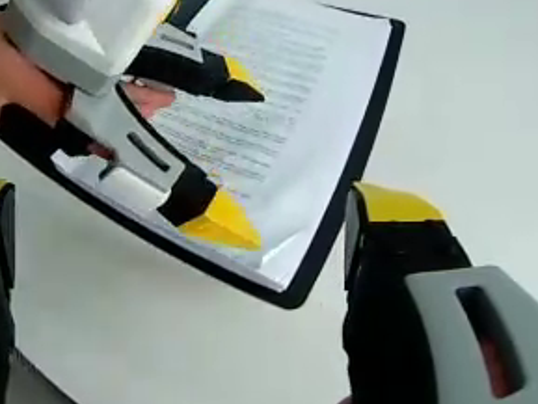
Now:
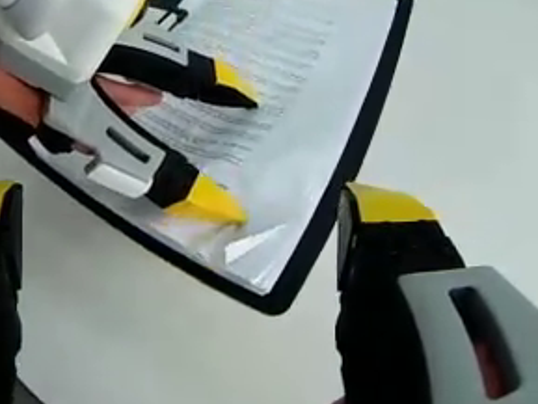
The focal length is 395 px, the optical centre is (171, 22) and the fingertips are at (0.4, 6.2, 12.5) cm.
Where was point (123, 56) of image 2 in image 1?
[146, 57]
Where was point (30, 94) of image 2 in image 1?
[55, 89]
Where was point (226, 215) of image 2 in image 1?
[242, 236]
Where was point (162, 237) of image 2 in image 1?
[179, 239]
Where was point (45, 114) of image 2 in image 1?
[67, 111]
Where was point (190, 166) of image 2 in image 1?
[209, 183]
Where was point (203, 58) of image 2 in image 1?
[216, 56]
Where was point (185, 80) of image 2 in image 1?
[199, 79]
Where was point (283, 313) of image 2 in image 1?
[297, 309]
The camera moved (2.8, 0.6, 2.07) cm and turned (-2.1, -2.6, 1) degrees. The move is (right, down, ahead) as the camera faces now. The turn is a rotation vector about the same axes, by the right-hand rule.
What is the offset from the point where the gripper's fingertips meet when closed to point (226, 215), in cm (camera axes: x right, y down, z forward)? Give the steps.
Match in image 1: (242, 236)
Lens distortion: too large to triangulate
Depth by eye ≈ 20.1 cm
Right of the camera ≈ 3.1 cm
Down from the camera ≈ 10.8 cm
Offset = (right, down, depth) - fingertips = (3.1, 10.8, 20.1) - (0.4, 6.2, 12.5) = (2.7, 4.6, 7.6) cm
Between the fingers? no
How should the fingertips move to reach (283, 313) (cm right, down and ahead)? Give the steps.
Match in image 1: (297, 309)
Lens distortion: too large to triangulate
Depth by eye ≈ 16.7 cm
Right of the camera ≈ 6.2 cm
Down from the camera ≈ 16.0 cm
Offset = (right, down, depth) - fingertips = (6.2, 16.0, 16.7) - (0.4, 6.2, 12.5) = (5.8, 9.8, 4.2) cm
Between the fingers? no
